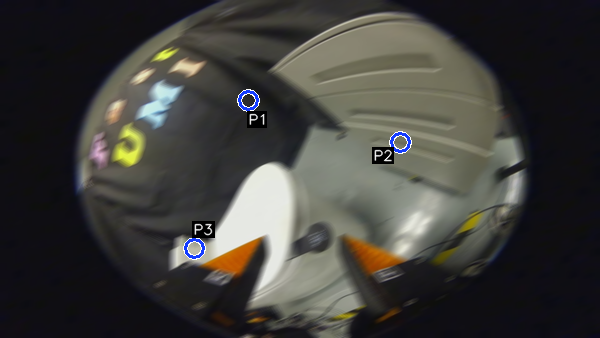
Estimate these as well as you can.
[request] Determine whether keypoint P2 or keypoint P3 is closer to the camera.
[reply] keypoint P2
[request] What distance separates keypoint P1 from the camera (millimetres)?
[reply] 913
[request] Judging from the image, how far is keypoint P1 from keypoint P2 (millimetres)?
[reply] 1017
